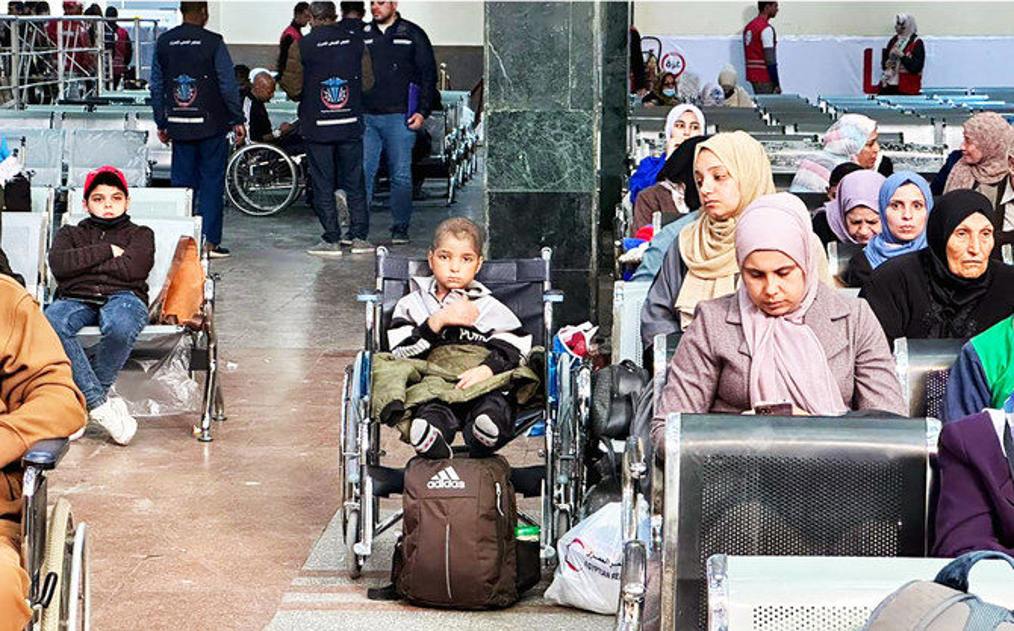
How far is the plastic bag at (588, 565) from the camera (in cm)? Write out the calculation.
Edges: (611, 502), (592, 612)
True size ≈ 34.0 cm
Apparent size = √((611 - 592)² + (612 - 502)²) = 112 px
Focal length ≈ 1840 px
Depth = focal length × true size / apparent size = 1840 × 34.0 / 112 = 558.6 cm
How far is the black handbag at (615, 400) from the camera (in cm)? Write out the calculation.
Edges: (628, 360), (599, 438)
True size ≈ 24.3 cm
Apparent size = √((628 - 599)² + (438 - 360)²) = 83 px
Depth = focal length × true size / apparent size = 1840 × 24.3 / 83 = 538.7 cm
